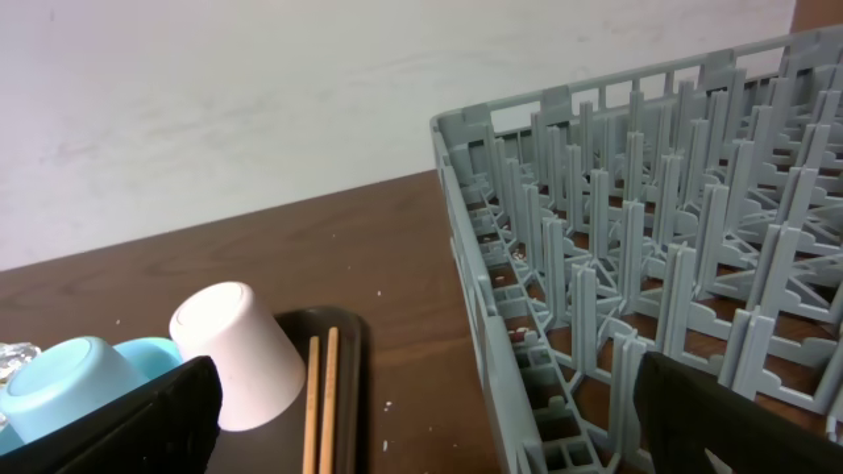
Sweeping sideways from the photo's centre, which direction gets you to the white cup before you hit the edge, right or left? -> Left.
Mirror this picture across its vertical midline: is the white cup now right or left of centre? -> Right.
